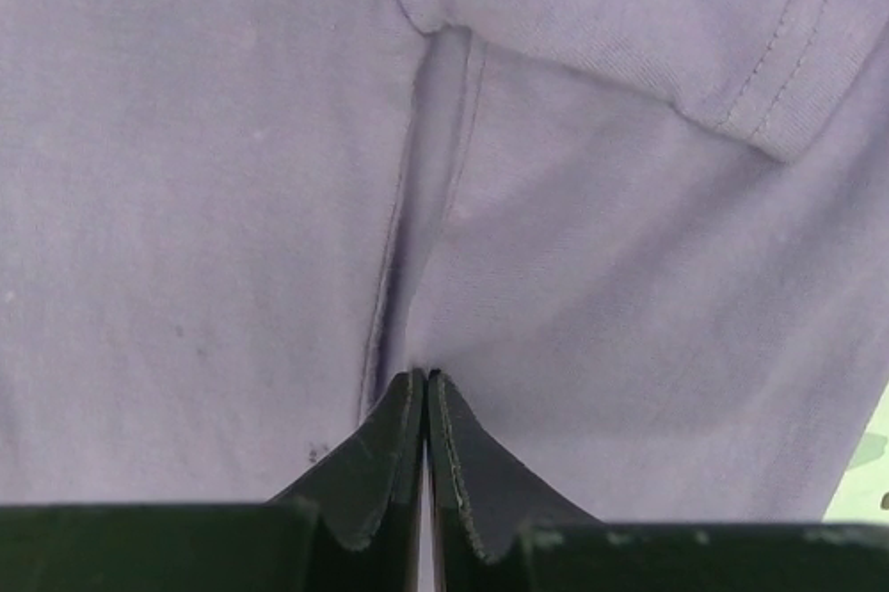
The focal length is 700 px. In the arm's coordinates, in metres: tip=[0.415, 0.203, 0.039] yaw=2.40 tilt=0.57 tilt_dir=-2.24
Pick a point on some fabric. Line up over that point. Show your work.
Fabric: at (612, 144)
Where the gripper would land: (428, 353)
Gap right in the picture ~ 0.040 m
Gap up in the picture ~ 0.050 m
Picture right, in the arm's axes = (cos(yaw), sin(yaw)) = (cos(2.40), sin(2.40)) = (-0.737, 0.675)
Picture up, in the arm's axes = (-sin(yaw), cos(yaw)) = (-0.675, -0.737)
Move = gap right * picture right + gap up * picture up = 0.040 * (-0.737, 0.675) + 0.050 * (-0.675, -0.737) = (-0.063, -0.010) m
Goal = tip + move = (0.415, 0.203) + (-0.063, -0.010) = (0.352, 0.193) m
Length of the move = sqrt((-0.063)**2 + (-0.010)**2) = 0.064 m
Already lined up (within 0.02 m)? 0.064 >= 0.02, so no
